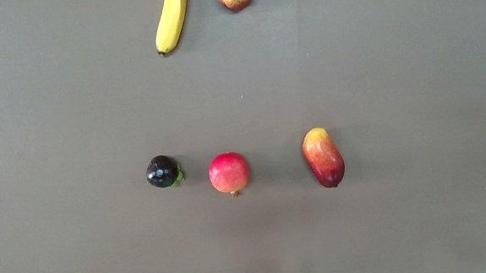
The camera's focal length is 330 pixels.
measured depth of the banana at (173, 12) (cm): 55
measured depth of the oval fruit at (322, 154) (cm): 62
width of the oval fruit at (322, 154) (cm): 6
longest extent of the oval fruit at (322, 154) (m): 0.11
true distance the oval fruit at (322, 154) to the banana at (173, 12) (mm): 360
